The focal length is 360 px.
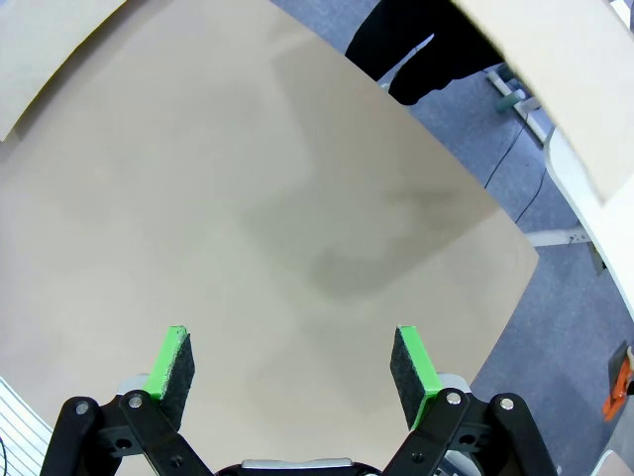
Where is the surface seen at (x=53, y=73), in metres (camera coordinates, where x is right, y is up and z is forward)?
(-0.334, 0.217, 0.327)

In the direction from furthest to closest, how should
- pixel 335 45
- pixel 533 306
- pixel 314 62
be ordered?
pixel 533 306 > pixel 335 45 > pixel 314 62

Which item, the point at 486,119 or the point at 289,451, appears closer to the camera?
the point at 289,451

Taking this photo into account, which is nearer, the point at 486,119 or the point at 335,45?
the point at 335,45

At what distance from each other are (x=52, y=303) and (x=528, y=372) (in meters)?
1.915

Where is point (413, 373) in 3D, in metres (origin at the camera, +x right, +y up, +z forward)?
(0.032, -0.042, 0.110)

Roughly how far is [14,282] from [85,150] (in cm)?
17.8

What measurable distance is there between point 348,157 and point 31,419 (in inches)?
20.33

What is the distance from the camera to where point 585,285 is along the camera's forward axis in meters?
1.679

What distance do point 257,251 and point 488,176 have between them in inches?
58.76

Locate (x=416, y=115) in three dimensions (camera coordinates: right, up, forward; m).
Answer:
(0.437, 0.571, 1.470)

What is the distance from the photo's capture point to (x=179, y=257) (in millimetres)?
362

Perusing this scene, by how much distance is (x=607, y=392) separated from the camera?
172.5 centimetres

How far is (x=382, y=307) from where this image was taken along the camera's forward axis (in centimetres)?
41.5

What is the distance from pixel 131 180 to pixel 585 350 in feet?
7.718

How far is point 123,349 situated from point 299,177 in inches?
10.91

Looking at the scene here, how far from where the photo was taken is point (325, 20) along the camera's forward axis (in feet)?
4.531

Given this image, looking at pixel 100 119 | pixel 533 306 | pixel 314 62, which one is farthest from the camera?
pixel 533 306

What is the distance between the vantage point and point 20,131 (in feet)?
1.029

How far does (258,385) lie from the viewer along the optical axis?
1.227 ft

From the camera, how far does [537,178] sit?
163.4cm

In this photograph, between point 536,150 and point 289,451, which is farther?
point 536,150

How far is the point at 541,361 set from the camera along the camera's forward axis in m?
1.551
